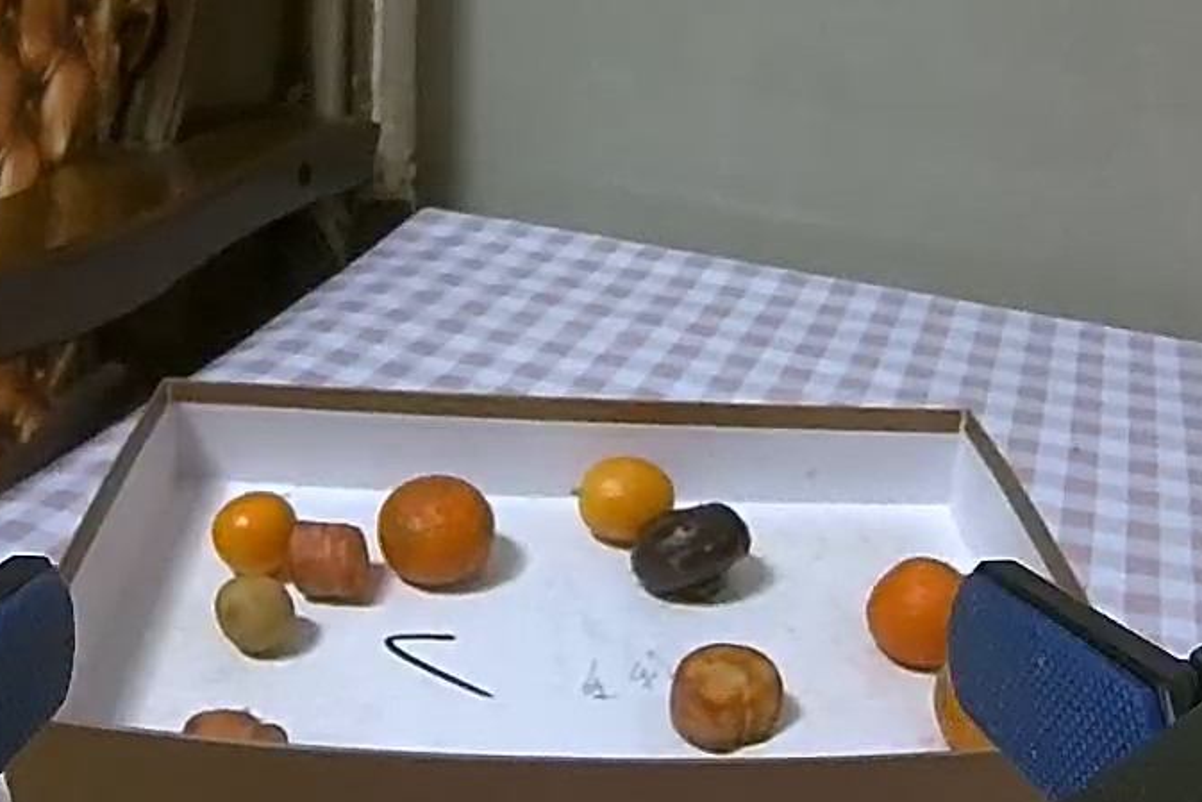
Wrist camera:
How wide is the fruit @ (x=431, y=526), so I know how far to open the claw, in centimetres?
4.0 centimetres or so.
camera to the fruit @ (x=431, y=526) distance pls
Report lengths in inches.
Looks like 18.1 inches.
